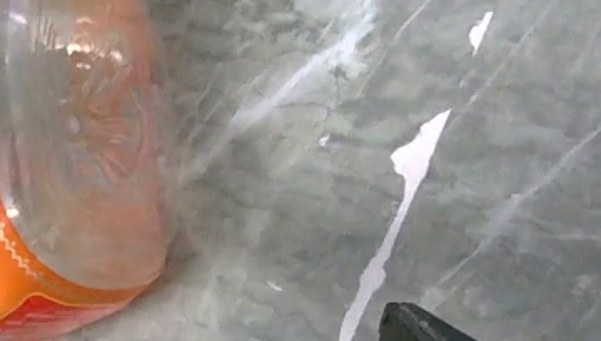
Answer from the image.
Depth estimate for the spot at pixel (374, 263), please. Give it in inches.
About 7.9 in from the camera.
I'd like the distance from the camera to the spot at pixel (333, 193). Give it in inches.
Somewhere near 8.2 in.
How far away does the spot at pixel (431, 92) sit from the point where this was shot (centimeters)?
Its depth is about 20.8 cm.
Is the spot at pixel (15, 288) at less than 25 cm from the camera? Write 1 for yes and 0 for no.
1
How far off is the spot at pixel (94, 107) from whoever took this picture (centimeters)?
About 19.0 cm.
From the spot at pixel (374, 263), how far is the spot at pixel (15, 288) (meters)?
I'd say 0.095 m.
